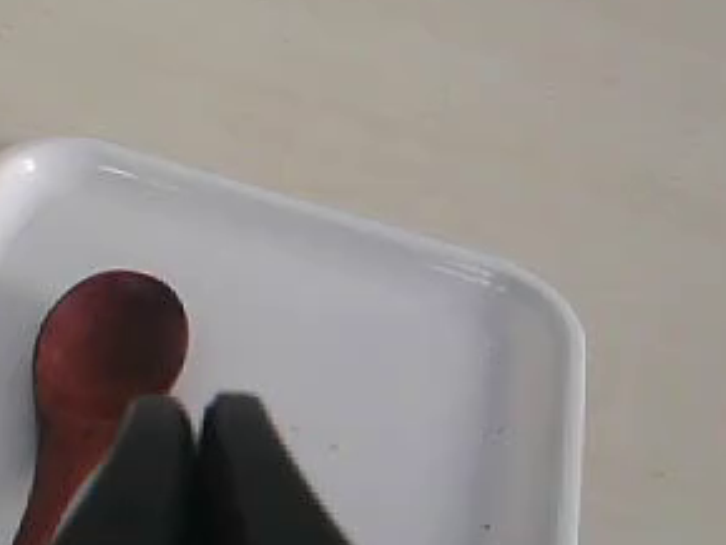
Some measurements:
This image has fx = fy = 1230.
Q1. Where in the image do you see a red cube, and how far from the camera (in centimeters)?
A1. I don't see the red cube anywhere in the frame.

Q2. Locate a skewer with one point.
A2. The camera can't see the skewer from here.

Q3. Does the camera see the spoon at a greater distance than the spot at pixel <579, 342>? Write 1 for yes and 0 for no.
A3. 0

